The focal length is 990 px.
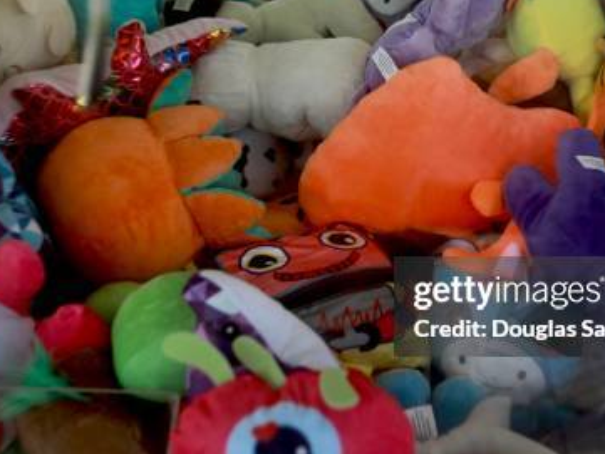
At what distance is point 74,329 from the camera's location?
774 millimetres

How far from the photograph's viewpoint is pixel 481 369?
0.80 m

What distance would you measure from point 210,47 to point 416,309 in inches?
14.9

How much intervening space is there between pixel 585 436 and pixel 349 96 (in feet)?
1.40

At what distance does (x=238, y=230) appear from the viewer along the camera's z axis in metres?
0.94

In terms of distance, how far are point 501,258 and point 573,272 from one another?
64 millimetres

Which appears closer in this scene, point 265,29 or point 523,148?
point 523,148

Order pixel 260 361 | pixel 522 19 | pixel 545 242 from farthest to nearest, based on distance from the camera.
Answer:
pixel 522 19, pixel 545 242, pixel 260 361

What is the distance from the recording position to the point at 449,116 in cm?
93

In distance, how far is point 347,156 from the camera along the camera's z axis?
3.08 ft

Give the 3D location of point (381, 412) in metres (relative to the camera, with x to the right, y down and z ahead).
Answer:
(0.05, 0.12, 0.66)

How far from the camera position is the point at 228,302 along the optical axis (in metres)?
0.73

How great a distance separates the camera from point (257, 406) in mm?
647

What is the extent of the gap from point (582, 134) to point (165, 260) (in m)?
0.40

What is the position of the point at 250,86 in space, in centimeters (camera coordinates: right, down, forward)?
(-5, -15, 103)

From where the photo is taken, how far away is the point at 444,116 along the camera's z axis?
93cm

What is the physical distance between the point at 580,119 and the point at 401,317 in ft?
1.00

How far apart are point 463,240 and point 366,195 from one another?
0.10 metres

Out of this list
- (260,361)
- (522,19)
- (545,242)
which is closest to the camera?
(260,361)

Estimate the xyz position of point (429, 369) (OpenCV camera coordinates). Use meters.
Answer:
(0.10, 0.12, 0.81)

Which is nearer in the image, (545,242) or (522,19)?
(545,242)

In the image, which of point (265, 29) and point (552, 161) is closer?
point (552, 161)

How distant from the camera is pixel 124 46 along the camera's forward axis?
964 mm
